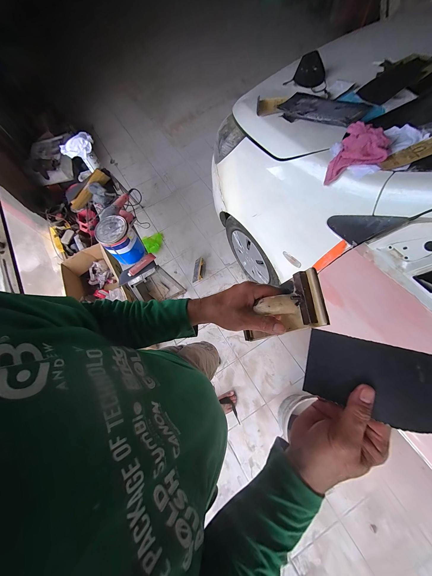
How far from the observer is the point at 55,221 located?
80.33 inches

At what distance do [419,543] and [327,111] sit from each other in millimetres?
2041

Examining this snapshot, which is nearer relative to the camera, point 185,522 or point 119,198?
point 185,522

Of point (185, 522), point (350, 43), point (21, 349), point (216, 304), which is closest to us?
point (21, 349)

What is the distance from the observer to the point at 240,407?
137.8 cm

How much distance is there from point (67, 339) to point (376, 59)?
49.19 inches

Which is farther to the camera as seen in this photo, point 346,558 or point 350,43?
point 346,558

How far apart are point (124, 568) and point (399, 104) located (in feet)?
3.455

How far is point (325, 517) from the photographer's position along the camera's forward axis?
1.122 m

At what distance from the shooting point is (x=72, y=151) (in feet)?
4.931

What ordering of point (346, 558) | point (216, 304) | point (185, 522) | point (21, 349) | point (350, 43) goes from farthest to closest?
point (346, 558) > point (350, 43) > point (216, 304) > point (185, 522) > point (21, 349)

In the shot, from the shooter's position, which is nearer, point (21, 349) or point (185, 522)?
point (21, 349)

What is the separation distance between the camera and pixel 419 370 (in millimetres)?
235

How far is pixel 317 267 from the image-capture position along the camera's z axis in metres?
0.744

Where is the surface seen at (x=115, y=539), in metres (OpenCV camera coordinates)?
(-0.079, 0.198, 0.165)

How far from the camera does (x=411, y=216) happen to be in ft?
1.531

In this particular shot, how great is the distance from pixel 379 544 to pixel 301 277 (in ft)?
5.681

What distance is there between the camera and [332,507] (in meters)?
1.132

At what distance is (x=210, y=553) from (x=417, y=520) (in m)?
1.634

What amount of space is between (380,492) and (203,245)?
1986 millimetres

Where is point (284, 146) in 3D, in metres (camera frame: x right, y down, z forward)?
(0.267, -0.548, 0.814)

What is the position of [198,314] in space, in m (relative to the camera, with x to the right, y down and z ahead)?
(-0.029, 0.044, 0.346)

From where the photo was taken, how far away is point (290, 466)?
26.4 cm
